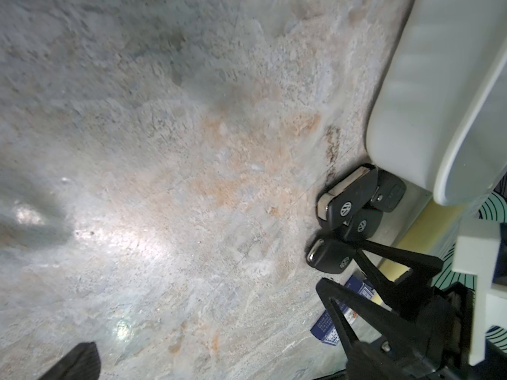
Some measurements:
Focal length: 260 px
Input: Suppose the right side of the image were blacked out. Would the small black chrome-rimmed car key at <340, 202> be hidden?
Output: Yes.
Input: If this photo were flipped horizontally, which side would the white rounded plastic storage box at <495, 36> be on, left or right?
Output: Left.
